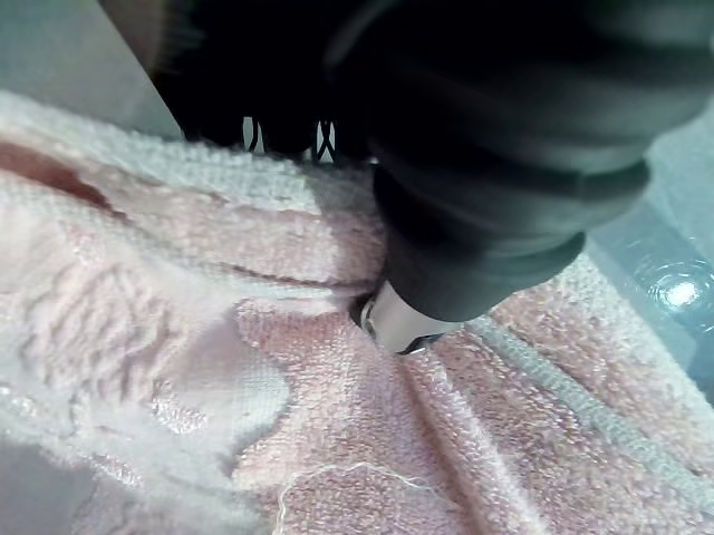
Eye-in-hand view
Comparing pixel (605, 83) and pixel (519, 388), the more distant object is pixel (519, 388).
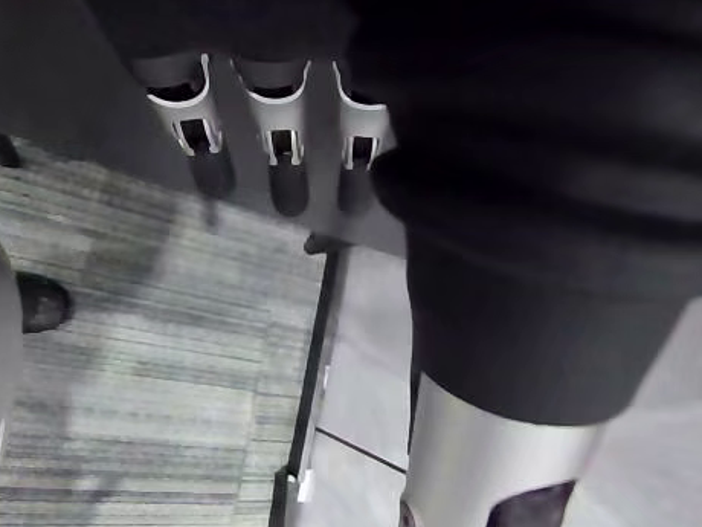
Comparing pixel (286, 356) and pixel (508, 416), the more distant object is pixel (286, 356).
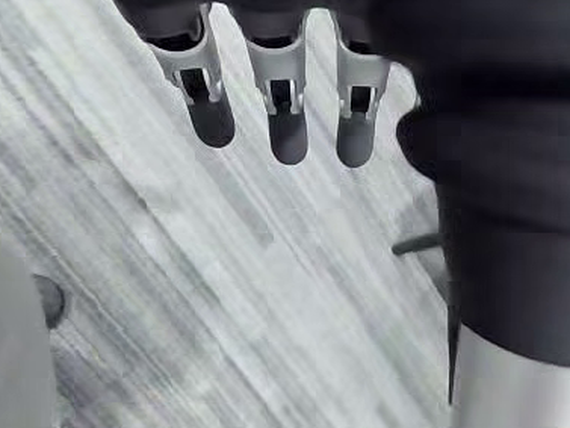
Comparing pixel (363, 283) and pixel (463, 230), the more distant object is pixel (363, 283).
